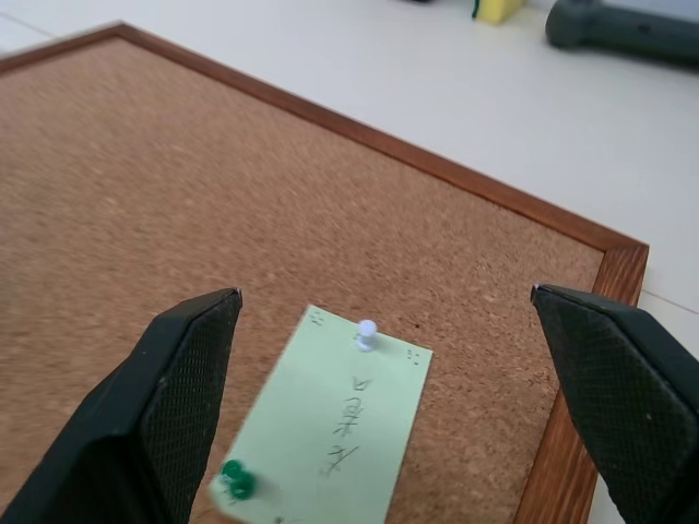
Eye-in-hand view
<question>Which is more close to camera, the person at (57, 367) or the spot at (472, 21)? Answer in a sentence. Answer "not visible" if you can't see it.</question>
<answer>not visible</answer>
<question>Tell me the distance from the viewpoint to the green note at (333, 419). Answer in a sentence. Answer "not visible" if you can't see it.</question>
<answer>It's about 14.3 centimetres away.</answer>
